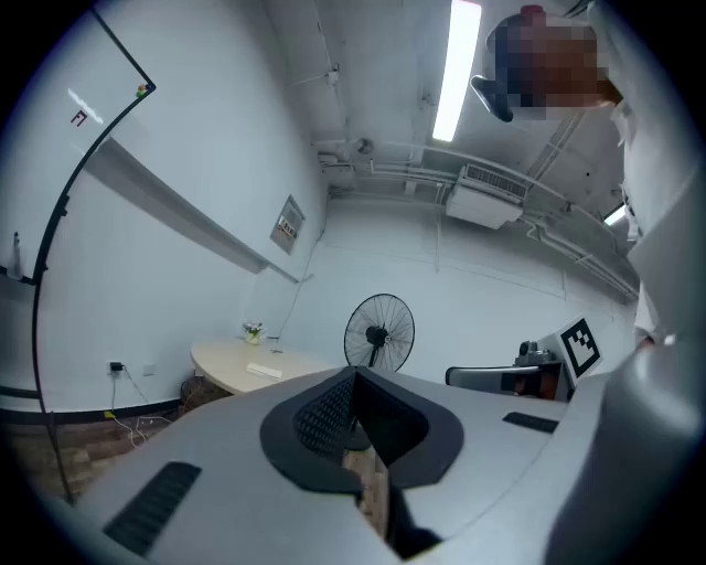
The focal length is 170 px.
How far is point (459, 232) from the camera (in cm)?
224.9
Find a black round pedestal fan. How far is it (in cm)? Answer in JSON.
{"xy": [378, 338], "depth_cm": 147.7}
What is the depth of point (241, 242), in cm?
120.9
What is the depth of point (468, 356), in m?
1.796
